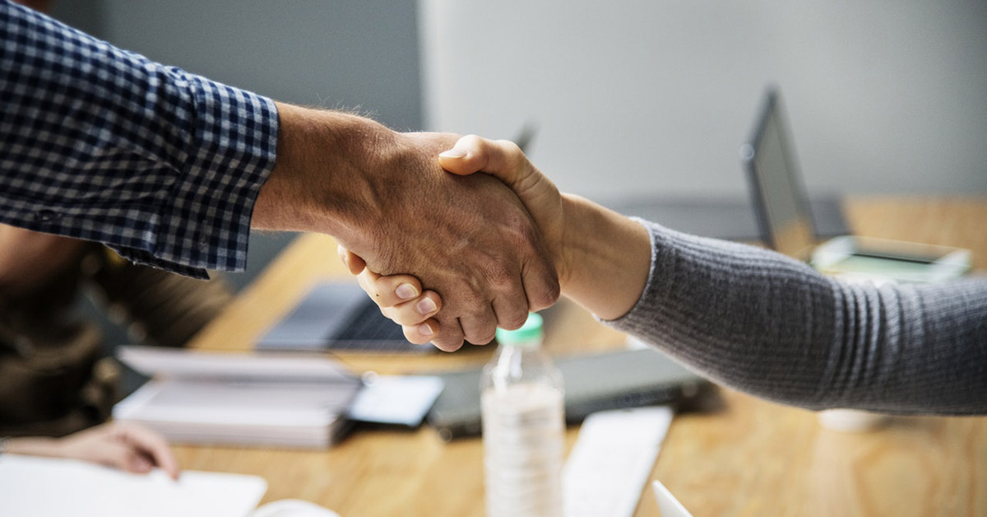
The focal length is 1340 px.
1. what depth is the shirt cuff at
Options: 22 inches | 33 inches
33 inches
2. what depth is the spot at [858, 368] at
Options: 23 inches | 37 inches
37 inches
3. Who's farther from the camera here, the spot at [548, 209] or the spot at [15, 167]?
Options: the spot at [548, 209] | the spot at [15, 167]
the spot at [548, 209]
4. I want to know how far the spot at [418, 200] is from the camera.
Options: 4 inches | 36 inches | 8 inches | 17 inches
36 inches
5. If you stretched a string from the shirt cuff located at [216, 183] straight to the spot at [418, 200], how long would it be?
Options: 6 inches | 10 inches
6 inches
